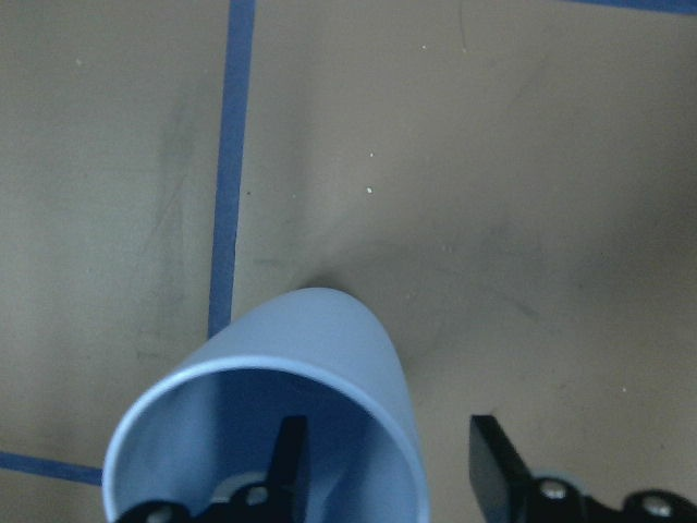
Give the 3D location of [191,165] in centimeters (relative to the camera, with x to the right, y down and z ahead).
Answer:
(-6.6, -4.0, 20.8)

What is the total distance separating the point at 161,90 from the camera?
0.665ft

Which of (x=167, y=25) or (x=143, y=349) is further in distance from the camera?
(x=143, y=349)

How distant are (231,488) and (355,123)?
135 mm

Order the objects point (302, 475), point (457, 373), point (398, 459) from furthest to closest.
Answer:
point (457, 373)
point (398, 459)
point (302, 475)

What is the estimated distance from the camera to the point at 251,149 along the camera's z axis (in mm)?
205

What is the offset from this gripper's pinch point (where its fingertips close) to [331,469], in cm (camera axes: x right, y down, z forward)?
(-1.9, 1.7, 2.2)

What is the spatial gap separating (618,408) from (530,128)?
123mm

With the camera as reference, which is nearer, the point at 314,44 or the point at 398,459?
the point at 398,459

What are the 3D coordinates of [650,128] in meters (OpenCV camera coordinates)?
(0.112, -0.050, 0.189)

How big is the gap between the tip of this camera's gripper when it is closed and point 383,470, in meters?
0.010

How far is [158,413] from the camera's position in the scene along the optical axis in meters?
0.137

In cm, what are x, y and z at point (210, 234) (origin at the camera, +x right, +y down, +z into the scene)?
(-5.9, -1.1, 21.4)

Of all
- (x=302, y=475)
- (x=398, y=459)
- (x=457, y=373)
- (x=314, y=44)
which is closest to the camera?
(x=302, y=475)

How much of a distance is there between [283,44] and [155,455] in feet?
0.494

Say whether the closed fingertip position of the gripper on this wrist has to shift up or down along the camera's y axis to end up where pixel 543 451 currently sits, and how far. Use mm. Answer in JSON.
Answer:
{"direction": "down", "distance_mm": 26}

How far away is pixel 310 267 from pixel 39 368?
0.139 metres

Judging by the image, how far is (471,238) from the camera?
0.670 ft

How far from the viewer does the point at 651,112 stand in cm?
18.8

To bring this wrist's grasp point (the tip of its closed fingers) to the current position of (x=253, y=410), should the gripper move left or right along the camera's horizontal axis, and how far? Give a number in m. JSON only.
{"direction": "left", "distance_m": 0.050}

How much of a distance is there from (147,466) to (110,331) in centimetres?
10.8

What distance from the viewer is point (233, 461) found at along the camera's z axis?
17.3cm

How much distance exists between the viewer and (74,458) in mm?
245

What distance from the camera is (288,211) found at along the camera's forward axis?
20.8 cm

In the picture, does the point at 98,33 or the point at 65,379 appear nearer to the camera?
the point at 98,33

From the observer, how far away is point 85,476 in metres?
0.246

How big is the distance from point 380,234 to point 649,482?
0.161 m
